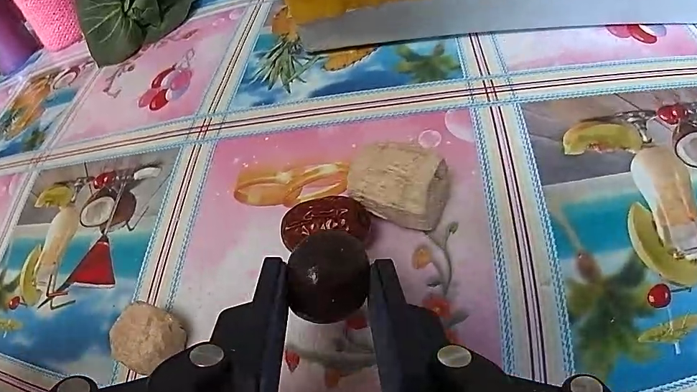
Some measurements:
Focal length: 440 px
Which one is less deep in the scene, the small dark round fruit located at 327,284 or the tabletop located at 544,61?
The small dark round fruit.

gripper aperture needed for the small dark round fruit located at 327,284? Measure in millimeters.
22 millimeters.

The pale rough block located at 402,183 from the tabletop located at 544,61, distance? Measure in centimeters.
11.2 centimeters.

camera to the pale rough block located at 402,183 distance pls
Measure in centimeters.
14.5 centimeters.

